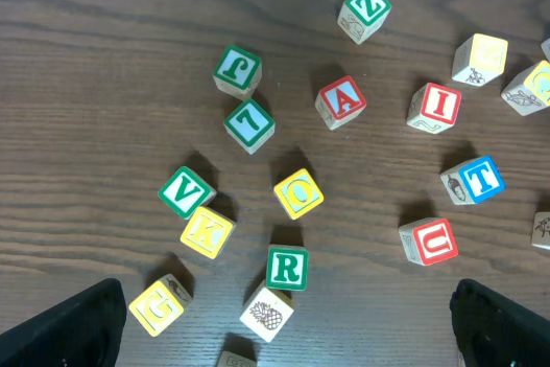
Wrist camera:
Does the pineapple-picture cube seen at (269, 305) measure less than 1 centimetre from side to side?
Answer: no
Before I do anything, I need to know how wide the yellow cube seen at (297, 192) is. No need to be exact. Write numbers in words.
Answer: three centimetres
